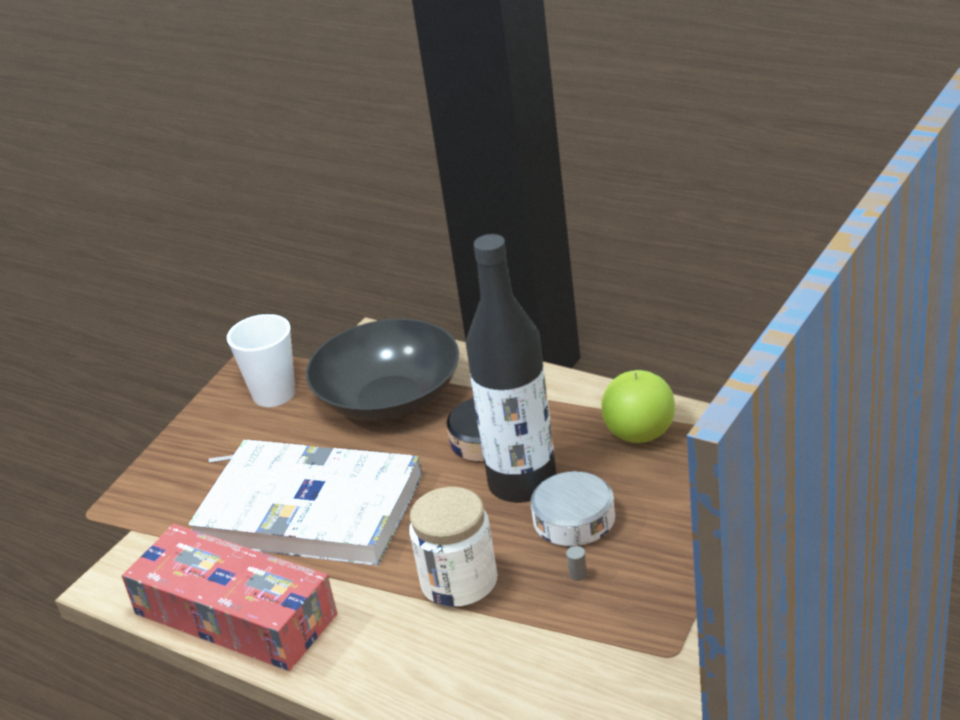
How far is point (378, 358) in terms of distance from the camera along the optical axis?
5.833 ft

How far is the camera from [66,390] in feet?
11.367

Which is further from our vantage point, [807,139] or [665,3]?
[665,3]

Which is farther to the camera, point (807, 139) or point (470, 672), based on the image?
point (807, 139)

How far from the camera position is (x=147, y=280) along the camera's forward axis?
384.5cm

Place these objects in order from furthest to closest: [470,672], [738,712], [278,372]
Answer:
[278,372]
[470,672]
[738,712]

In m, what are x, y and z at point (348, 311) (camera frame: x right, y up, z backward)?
(-0.326, 0.120, -3.596)

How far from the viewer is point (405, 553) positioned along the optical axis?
4.938 feet

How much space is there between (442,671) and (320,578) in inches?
5.94

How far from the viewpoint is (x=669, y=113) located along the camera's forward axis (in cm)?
426.6

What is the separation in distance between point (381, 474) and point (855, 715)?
54.7cm

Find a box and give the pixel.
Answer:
(231,596)

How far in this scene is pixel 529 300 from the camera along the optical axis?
3.073 m

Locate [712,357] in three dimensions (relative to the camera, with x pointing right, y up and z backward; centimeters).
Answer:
(52.0, 0.6, -324.9)

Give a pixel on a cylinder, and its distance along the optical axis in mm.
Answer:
(576,563), 1427 mm

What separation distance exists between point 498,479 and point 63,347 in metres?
2.344

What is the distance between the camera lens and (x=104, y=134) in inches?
182.76

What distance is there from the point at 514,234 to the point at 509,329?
157.1cm

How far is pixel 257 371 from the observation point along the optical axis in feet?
5.610
